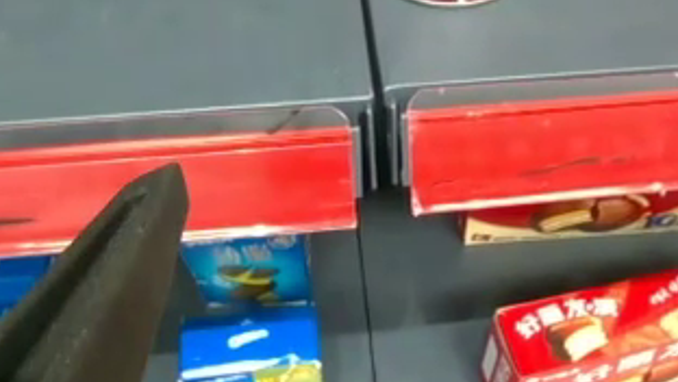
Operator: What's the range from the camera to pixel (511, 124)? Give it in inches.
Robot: 9.6 in
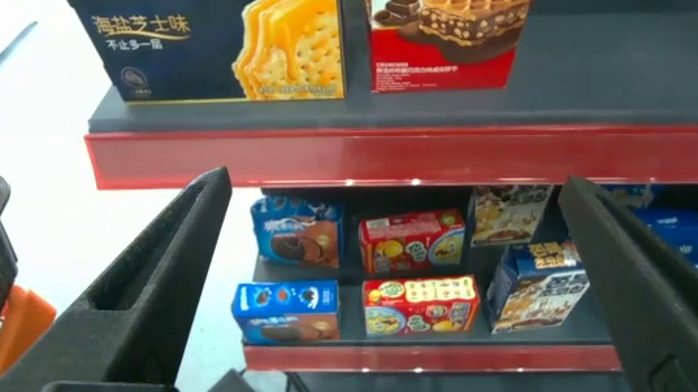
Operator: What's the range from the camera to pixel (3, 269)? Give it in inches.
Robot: 14.2 in
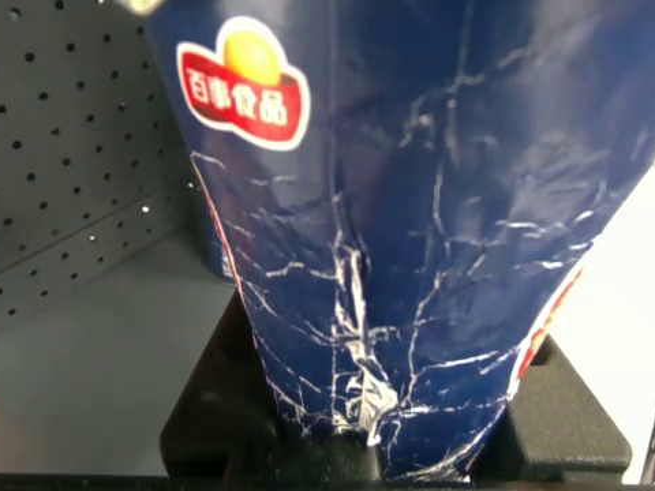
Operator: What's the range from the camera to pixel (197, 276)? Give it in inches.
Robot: 16.2 in
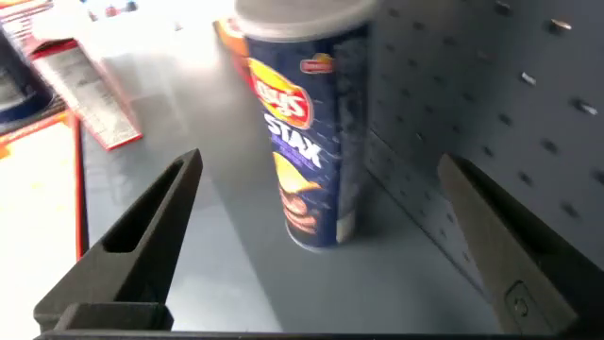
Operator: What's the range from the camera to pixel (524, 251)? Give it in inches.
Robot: 3.0 in
